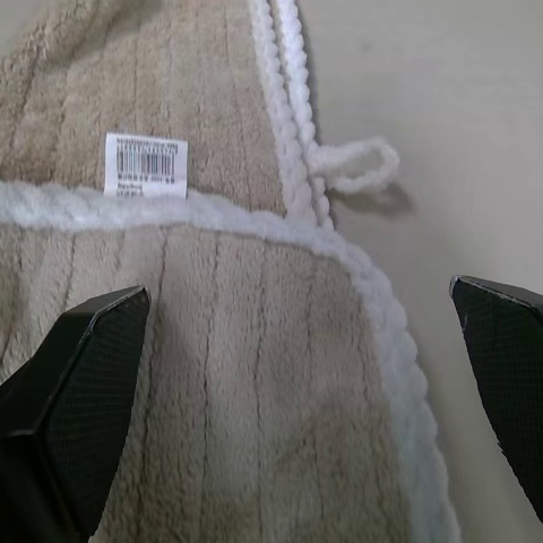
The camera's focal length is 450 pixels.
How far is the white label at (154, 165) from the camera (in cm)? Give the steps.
Actual span: about 2.3 cm
Edge pixels: (106, 164), (187, 167)
Span in pixels = sqrt((187 - 106)^2 + (167 - 164)^2) = 81 px
Distance from the camera = focal length * actual span / span in pixels = 450 * 2.3 / 81 = 12.8 cm
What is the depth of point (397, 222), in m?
0.152
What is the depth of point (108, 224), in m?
0.115
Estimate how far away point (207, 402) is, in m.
0.091
